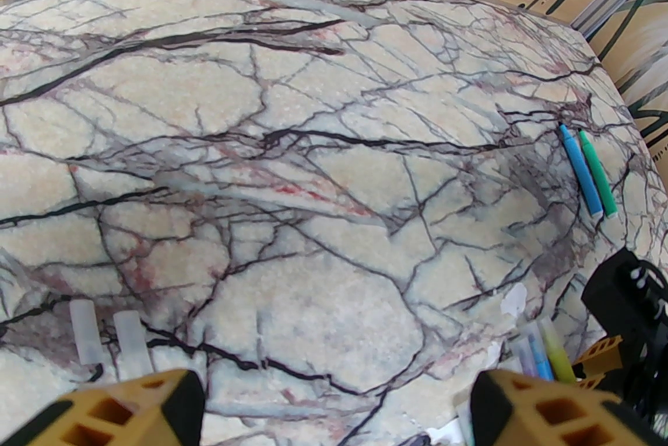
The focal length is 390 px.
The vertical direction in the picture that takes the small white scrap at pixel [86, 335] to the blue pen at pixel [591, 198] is up.
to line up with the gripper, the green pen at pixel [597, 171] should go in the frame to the left.
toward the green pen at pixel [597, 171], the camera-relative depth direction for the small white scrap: farther
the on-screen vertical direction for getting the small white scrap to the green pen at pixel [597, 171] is up
